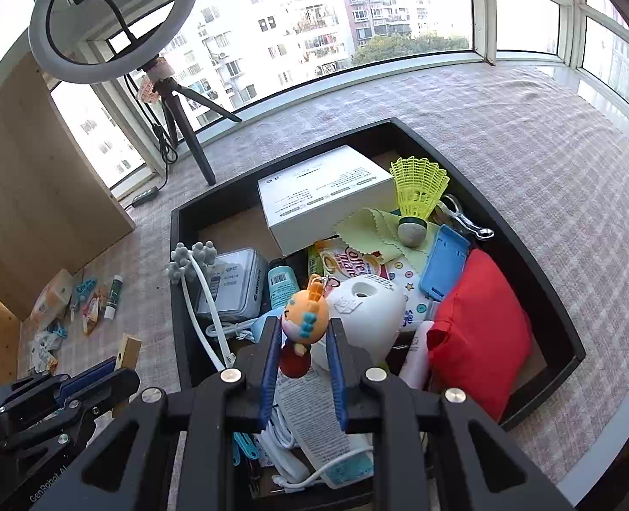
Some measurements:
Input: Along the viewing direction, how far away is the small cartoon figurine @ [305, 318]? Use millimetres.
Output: Roughly 104 millimetres.
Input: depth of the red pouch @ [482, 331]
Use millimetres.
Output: Roughly 146 millimetres.
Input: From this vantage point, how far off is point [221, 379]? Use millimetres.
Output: Roughly 73 millimetres.
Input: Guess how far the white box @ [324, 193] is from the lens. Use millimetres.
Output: Roughly 235 millimetres.
